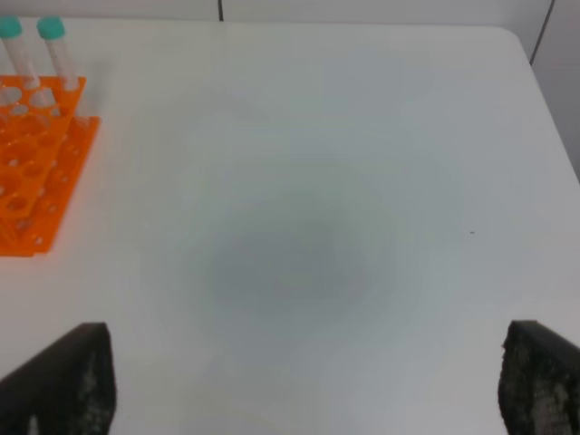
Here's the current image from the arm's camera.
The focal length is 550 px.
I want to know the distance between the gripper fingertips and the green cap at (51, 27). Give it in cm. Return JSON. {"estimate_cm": 42.8}
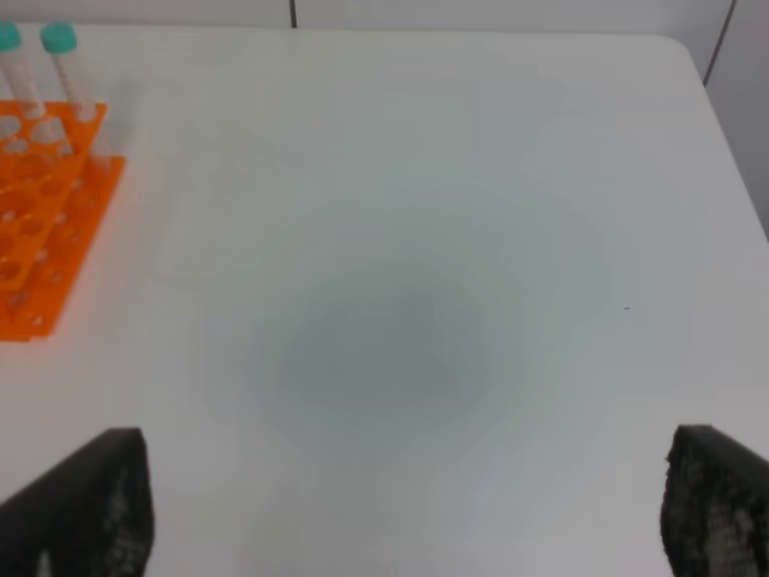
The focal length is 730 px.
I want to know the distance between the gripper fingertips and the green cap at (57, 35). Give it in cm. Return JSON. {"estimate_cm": 42.9}
